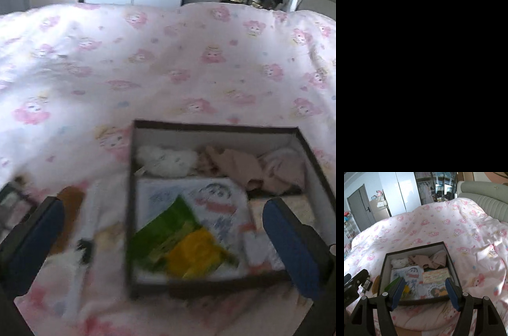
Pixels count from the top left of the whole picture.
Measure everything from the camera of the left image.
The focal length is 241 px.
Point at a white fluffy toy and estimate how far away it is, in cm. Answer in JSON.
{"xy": [167, 159], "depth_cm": 37.7}
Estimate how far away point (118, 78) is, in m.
0.642
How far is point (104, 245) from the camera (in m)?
0.310
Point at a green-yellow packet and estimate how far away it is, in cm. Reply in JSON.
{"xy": [182, 239], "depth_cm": 26.9}
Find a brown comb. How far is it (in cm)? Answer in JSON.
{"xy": [69, 208], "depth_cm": 34.9}
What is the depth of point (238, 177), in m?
0.365
